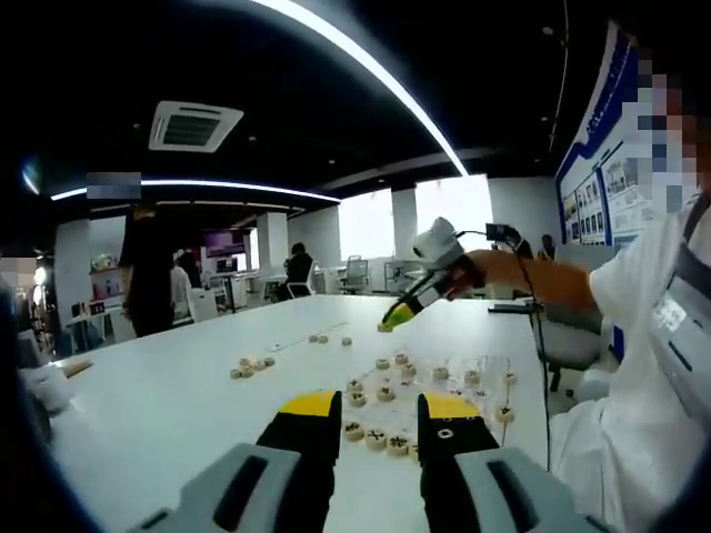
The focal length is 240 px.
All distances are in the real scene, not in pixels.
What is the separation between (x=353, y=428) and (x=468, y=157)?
459.4cm

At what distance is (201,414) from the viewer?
257 millimetres

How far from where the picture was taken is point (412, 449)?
0.205 meters

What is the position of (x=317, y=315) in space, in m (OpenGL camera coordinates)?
(-0.214, -0.108, -0.890)

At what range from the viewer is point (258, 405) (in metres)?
0.308

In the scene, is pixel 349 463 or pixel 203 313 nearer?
pixel 349 463

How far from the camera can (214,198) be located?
14.389 ft

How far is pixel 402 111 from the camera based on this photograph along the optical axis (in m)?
2.498

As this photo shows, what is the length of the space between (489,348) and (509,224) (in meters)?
4.615

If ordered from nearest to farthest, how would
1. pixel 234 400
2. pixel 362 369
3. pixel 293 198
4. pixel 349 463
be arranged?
1. pixel 349 463
2. pixel 234 400
3. pixel 362 369
4. pixel 293 198

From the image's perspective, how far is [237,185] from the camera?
3.661m

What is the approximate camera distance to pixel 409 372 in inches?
15.75

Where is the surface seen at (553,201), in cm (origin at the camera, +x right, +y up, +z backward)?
(368.8, 176.3, -349.9)

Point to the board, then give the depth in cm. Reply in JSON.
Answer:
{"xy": [472, 376], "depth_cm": 34.1}

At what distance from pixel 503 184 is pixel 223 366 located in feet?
17.424

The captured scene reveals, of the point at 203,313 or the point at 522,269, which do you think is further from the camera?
the point at 203,313

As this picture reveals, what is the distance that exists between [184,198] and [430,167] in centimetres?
549.6

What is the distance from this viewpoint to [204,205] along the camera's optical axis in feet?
14.724
